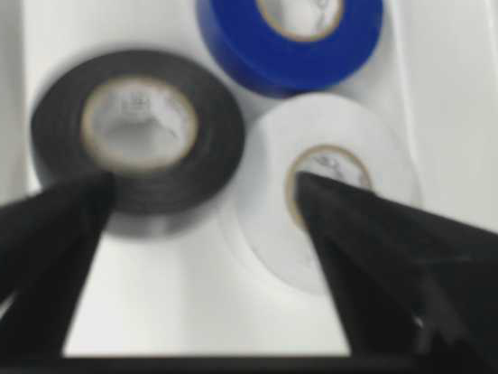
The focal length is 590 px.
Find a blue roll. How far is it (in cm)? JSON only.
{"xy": [276, 60], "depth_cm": 22.2}
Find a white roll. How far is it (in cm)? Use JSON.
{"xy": [324, 135], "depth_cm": 22.5}
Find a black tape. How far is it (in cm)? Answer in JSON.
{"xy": [171, 189], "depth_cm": 18.7}
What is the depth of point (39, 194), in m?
0.126
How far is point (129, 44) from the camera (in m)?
0.230
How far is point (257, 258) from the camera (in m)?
0.207
